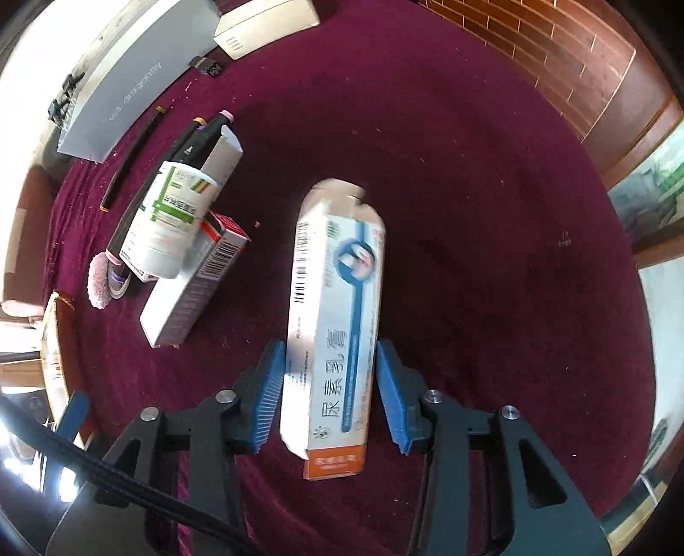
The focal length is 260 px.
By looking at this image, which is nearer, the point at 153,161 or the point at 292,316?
the point at 292,316

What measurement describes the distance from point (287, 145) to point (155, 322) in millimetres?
142

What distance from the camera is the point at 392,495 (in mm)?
109

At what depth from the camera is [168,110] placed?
0.221 meters

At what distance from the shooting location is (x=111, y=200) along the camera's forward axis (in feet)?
0.761

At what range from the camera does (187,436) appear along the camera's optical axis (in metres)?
0.061

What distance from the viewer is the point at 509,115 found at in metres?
0.108

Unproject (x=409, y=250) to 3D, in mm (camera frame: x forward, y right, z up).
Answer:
(123, 39, 15)

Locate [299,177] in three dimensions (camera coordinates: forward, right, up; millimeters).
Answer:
(147, -17, 62)

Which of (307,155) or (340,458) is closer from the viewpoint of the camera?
(340,458)

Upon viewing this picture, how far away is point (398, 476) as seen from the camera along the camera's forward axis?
0.111 meters

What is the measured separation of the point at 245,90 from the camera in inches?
6.98

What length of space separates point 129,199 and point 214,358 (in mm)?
209

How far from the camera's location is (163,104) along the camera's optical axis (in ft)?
0.754

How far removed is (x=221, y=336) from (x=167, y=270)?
5.6 centimetres

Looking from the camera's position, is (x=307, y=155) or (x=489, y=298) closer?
(x=489, y=298)

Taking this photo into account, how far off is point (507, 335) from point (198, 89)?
0.343 m

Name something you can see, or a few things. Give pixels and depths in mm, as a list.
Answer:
- white ointment box [334,308]: 107 mm
